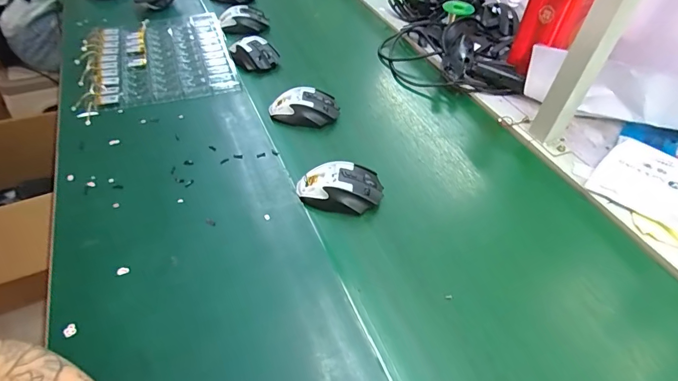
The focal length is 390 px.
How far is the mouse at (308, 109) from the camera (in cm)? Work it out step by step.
Edge pixels: (268, 107), (339, 114)
Actual span ≈ 12.2 cm
Span in the image = √((339 - 268)² + (114 - 107)²) = 71 px
Depth = focal length × actual span / span in the image = 390 × 12.2 / 71 = 67.0 cm
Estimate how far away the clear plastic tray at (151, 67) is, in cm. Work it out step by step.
Edge pixels: (83, 96), (237, 74)
Actual span ≈ 30.6 cm
Span in the image = √((237 - 83)² + (96 - 74)²) = 156 px
Depth = focal length × actual span / span in the image = 390 × 30.6 / 156 = 76.5 cm
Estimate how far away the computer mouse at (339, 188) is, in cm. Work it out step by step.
Edge pixels: (296, 184), (383, 196)
Actual span ≈ 12.2 cm
Span in the image = √((383 - 296)² + (196 - 184)²) = 88 px
Depth = focal length × actual span / span in the image = 390 × 12.2 / 88 = 54.1 cm
